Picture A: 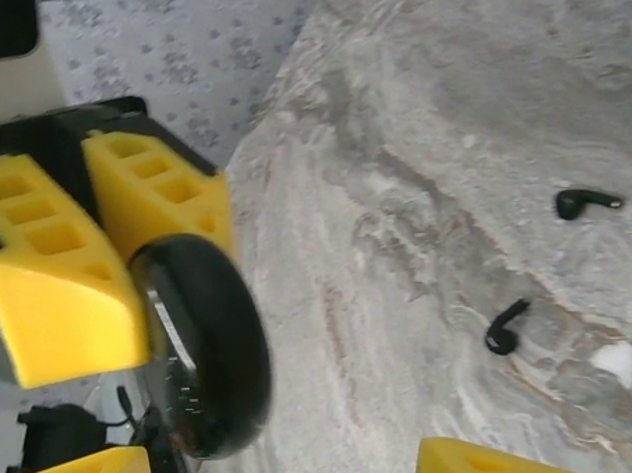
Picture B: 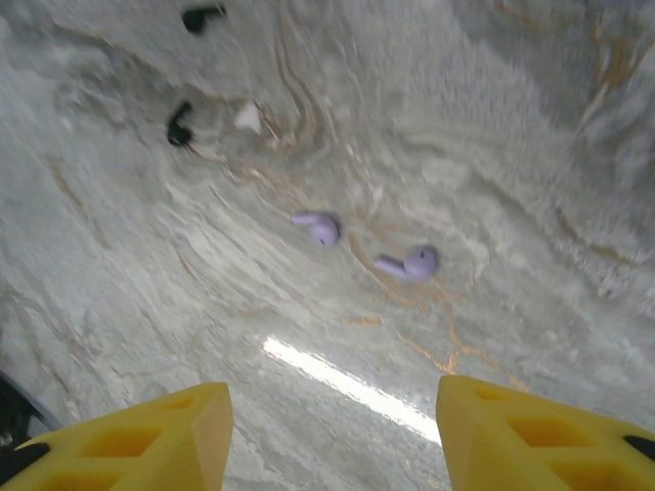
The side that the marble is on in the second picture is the right.
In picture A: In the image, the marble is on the right.
